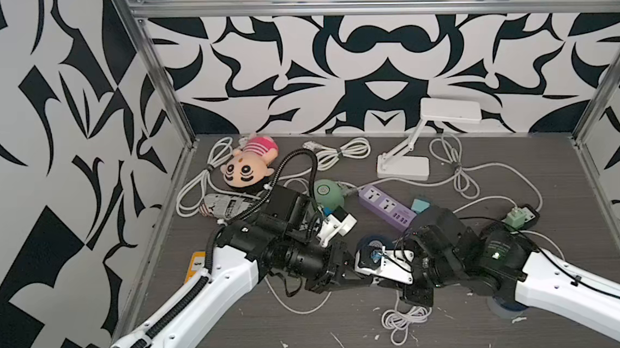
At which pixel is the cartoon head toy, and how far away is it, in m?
(253, 157), 1.068 m
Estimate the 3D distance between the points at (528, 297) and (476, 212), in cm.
38.4
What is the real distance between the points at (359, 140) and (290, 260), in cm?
57.1
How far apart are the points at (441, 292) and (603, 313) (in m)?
0.495
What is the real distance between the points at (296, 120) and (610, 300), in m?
0.943
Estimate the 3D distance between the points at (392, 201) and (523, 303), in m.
0.550
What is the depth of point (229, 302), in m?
0.513
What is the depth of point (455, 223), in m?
0.570
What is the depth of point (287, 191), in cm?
63.8
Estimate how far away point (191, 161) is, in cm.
119.8
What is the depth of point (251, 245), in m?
0.559
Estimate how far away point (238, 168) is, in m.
1.033
